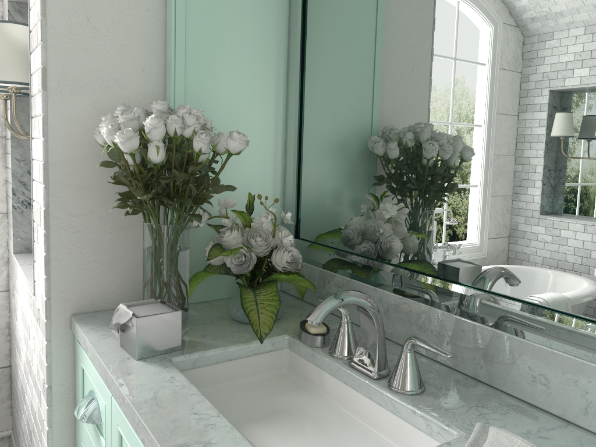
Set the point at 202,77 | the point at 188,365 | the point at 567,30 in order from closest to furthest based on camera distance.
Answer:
the point at 567,30, the point at 188,365, the point at 202,77

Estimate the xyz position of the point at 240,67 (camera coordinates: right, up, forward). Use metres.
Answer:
(-0.19, 0.45, 1.73)

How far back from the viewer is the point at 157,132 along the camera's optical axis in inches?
50.9

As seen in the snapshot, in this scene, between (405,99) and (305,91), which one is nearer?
(405,99)

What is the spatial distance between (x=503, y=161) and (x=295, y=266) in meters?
0.65

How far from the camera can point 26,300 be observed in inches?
76.7

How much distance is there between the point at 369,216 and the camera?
1508mm

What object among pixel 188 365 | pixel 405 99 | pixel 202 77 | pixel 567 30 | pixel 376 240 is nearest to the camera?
pixel 567 30

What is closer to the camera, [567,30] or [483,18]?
[567,30]

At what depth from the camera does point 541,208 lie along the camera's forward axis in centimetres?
107

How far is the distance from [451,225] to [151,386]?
2.58ft

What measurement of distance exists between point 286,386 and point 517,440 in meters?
0.66

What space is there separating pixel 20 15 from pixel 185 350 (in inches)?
68.1

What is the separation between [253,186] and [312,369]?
691 millimetres

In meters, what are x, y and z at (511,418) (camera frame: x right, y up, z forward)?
(0.43, -0.43, 1.03)

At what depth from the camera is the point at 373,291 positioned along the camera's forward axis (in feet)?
4.86

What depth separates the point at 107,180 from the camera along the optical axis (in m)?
1.58

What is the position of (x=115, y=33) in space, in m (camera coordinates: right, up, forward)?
(-0.55, 0.51, 1.55)

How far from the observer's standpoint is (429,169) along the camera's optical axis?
131 centimetres

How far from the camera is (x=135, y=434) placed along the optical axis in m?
1.04

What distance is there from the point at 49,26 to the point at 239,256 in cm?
84

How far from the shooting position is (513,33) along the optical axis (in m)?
1.11

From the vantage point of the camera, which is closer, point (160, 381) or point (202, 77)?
point (160, 381)
